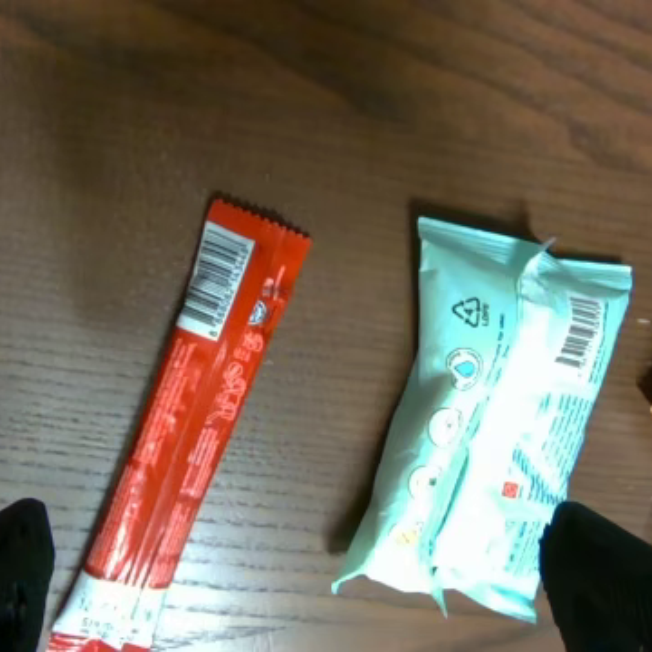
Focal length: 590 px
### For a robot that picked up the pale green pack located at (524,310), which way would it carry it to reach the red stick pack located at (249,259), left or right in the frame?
left

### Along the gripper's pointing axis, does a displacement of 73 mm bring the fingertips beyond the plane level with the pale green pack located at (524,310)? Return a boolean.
false

